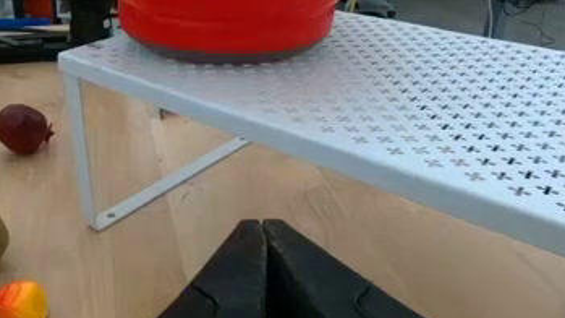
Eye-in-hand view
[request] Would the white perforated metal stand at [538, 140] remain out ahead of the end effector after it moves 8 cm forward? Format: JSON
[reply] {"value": true}
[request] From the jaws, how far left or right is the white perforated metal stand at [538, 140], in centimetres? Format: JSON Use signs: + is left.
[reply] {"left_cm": -13}
